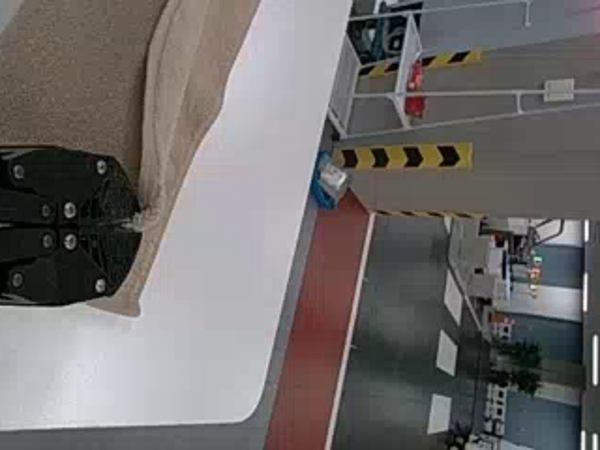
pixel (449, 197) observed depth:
8.7ft.
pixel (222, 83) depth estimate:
1.4ft.
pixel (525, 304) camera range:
42.8ft.
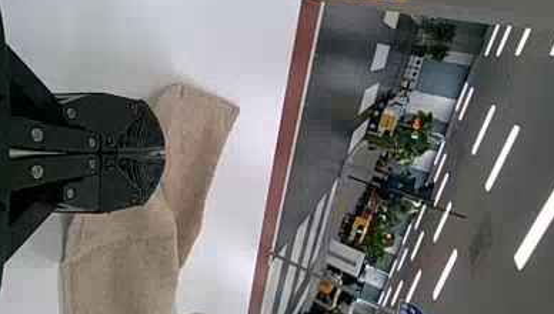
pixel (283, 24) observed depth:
1.8ft.
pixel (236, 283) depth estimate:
2.4ft.
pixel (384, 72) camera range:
28.0ft.
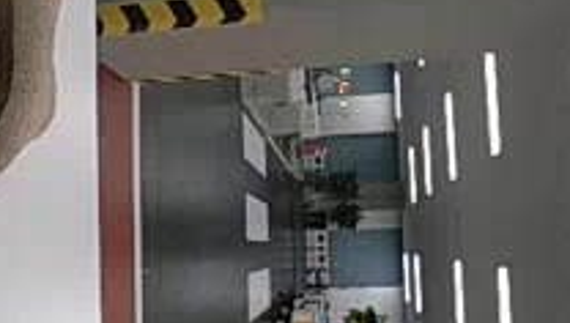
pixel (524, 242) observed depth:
18.6ft.
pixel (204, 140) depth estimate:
15.9ft.
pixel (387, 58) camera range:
9.7ft.
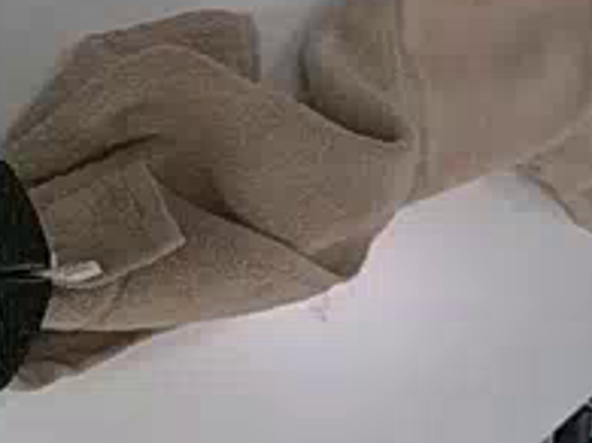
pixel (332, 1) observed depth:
1.2ft.
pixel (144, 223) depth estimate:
0.9ft.
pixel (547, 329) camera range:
2.0ft.
